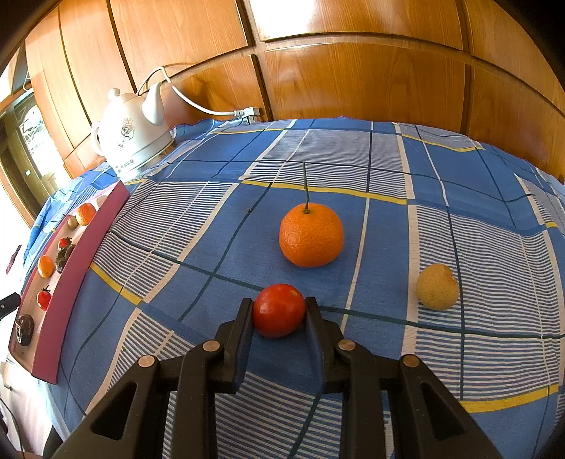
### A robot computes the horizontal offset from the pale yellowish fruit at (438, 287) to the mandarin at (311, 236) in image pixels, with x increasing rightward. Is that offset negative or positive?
negative

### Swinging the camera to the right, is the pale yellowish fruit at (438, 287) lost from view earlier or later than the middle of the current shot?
later

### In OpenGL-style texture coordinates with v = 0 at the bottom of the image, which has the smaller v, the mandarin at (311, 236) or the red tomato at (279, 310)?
the red tomato

